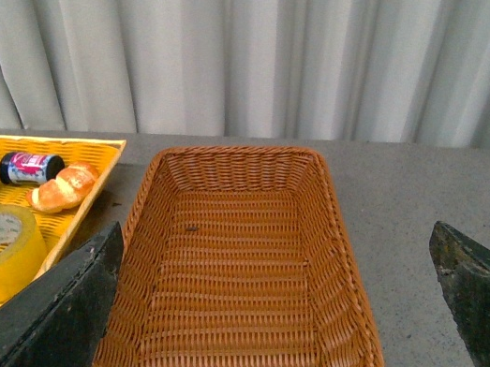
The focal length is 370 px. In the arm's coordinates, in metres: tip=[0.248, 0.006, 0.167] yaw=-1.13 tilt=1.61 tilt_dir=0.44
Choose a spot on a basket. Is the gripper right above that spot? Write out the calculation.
Basket: at (239, 273)
Spot straight below the gripper: below the image
Gap right in the image ≈ -0.011 m
Gap up in the image ≈ 0.227 m
Image right, in the arm's axes = (cos(yaw), sin(yaw)) = (cos(-1.13), sin(-1.13)) = (0.427, -0.904)
Image up, in the arm's axes = (-sin(yaw), cos(yaw)) = (0.904, 0.427)
Move = gap right × image right + gap up × image up = -0.011 × (0.427, -0.904) + 0.227 × (0.904, 0.427) = (0.201, 0.107) m
Target = tip + move = (0.248, 0.006) + (0.201, 0.107) = (0.449, 0.113) m
Distance to move = √(0.201² + 0.107²) = 0.228 m
Lined up (within 0.02 m)? 0.228 ≥ 0.02, so no
